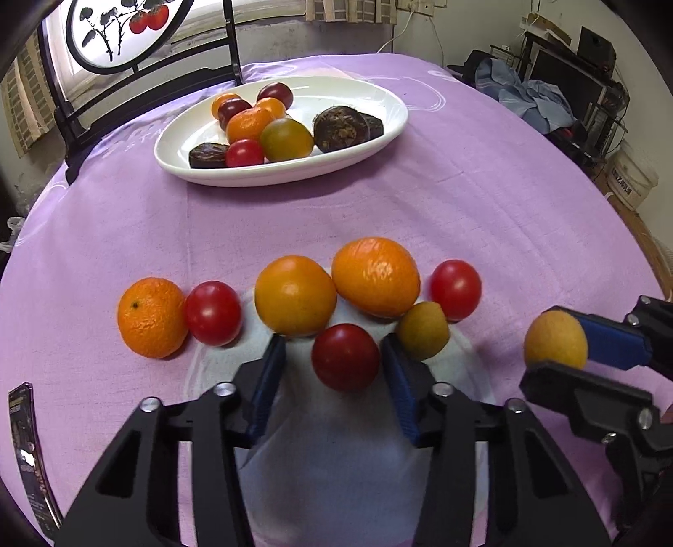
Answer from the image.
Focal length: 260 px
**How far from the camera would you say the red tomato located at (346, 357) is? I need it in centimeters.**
About 9.8 cm.

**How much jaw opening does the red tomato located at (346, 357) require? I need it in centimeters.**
Maybe 2.8 cm.

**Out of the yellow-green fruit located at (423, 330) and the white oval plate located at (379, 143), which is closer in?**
The yellow-green fruit, it seems.

